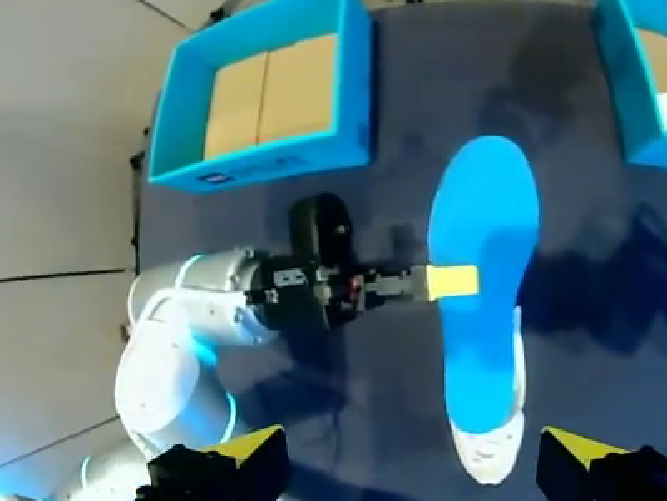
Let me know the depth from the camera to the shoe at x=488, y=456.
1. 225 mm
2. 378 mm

2.

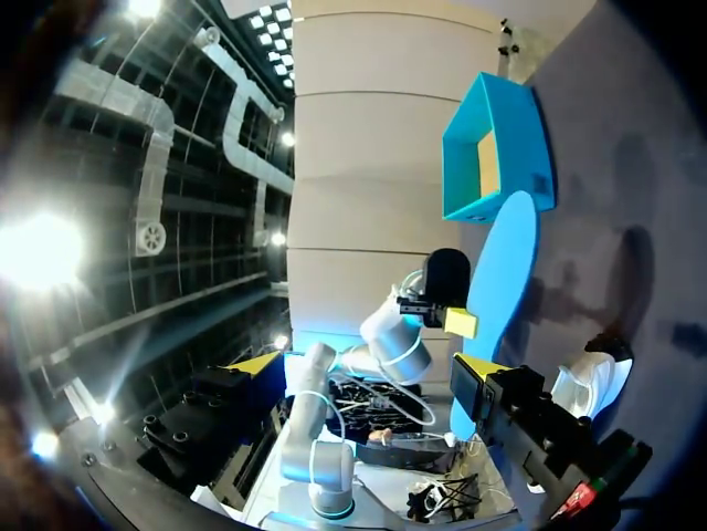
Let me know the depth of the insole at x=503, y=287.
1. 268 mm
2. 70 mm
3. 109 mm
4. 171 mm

4.

